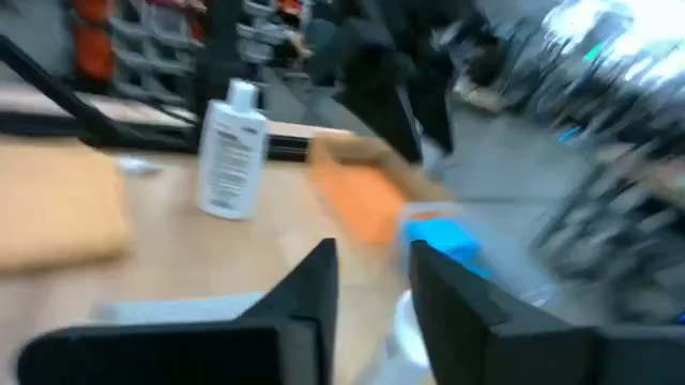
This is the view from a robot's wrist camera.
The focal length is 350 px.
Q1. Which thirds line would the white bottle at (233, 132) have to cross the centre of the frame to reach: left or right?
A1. right

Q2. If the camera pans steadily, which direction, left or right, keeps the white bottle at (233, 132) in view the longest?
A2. left

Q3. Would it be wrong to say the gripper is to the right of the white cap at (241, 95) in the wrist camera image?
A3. no

